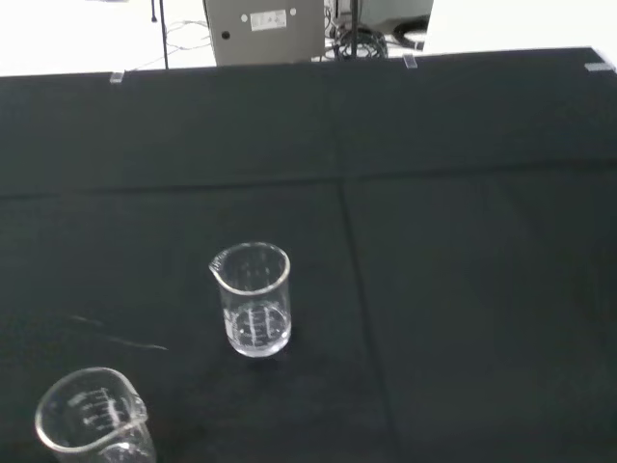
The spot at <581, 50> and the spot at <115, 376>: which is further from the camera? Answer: The spot at <581, 50>.
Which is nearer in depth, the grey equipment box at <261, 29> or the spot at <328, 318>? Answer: The spot at <328, 318>.
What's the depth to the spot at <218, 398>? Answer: 54.4 cm.
